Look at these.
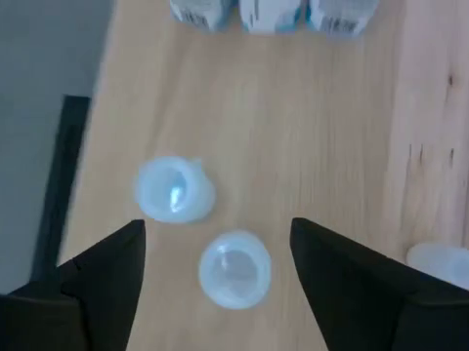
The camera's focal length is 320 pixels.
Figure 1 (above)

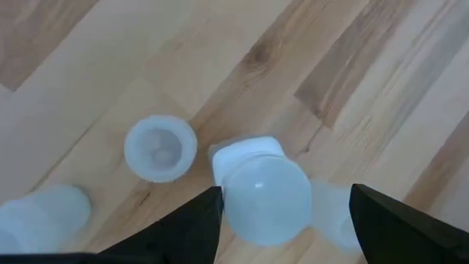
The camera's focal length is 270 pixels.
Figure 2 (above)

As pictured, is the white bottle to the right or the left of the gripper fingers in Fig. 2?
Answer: Left
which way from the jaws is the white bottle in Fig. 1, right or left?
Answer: Right
